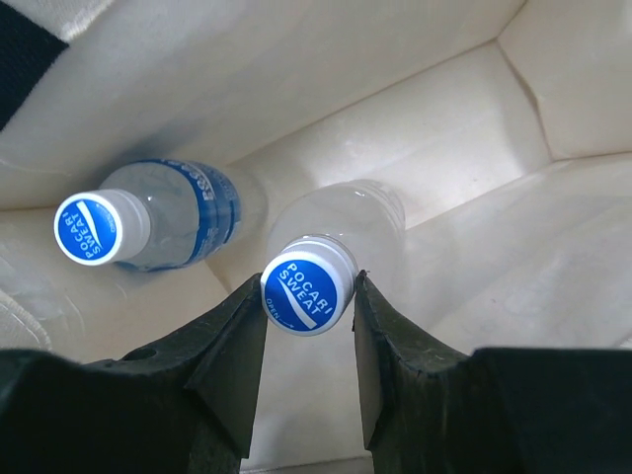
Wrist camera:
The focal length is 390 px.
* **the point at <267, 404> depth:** 0.36 m
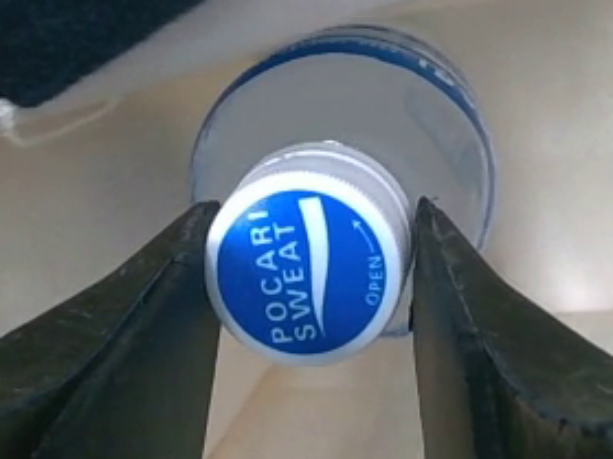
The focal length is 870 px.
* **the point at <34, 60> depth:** 0.09 m
